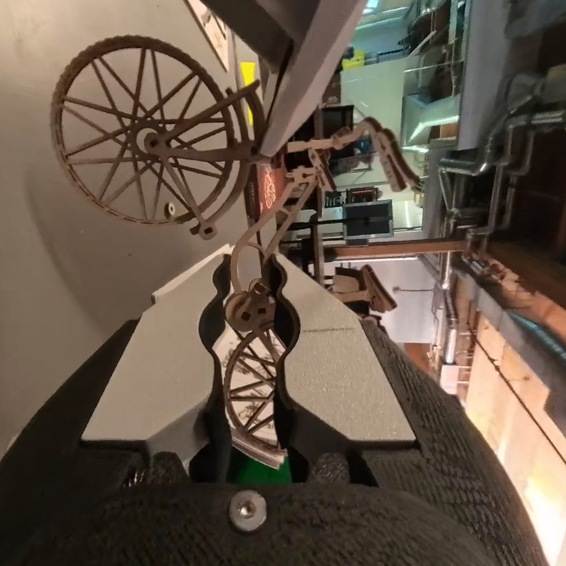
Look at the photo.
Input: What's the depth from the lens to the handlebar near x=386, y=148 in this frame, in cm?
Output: Maybe 12.2 cm.
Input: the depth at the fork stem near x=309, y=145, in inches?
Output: Estimated at 5.6 in.
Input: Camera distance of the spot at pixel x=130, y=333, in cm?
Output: Approximately 8.7 cm.
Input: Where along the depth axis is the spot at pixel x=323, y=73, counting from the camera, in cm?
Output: The depth is 11.5 cm.
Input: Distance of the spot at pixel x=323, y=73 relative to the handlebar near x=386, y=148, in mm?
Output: ~34 mm
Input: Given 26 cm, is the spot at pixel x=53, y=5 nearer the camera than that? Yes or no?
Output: Yes.
